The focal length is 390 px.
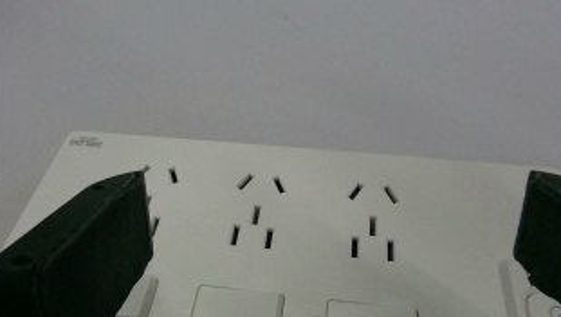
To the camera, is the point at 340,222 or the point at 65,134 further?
the point at 65,134

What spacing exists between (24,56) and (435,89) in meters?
0.250

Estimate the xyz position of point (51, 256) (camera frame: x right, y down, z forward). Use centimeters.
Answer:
(-3.5, 1.5, 6.2)

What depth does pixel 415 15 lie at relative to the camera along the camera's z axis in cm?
25.3

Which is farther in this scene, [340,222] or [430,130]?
[430,130]

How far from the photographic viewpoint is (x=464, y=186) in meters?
0.150

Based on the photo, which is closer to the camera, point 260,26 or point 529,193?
point 529,193

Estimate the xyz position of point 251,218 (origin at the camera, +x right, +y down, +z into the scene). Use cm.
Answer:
(-1.1, 2.3, 14.7)

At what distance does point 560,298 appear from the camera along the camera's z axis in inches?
3.01

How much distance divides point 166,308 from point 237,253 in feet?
0.095

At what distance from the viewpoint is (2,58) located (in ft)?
0.821

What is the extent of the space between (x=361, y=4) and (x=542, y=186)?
21.5cm

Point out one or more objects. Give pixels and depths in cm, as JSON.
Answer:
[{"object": "white power strip", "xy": [294, 247], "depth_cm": 14.0}]

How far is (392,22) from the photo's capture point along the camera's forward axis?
25.0cm

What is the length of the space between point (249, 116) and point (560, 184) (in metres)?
0.153

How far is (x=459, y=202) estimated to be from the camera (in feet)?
0.478

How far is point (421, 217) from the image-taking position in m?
0.143

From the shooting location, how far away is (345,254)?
5.38 inches
